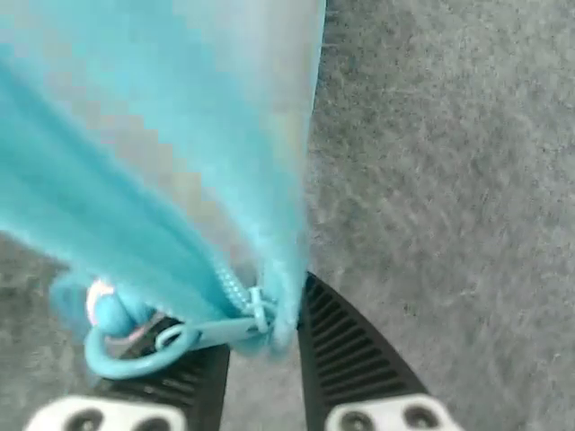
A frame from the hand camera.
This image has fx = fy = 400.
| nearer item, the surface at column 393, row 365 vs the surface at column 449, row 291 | the surface at column 393, row 365 |
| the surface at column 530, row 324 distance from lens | 23.0 cm |
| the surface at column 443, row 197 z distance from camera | 22.5 cm |
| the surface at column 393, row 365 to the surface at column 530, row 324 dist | 18.0 cm |
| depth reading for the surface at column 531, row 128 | 23.3 cm |
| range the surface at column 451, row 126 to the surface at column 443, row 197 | 4.0 cm |
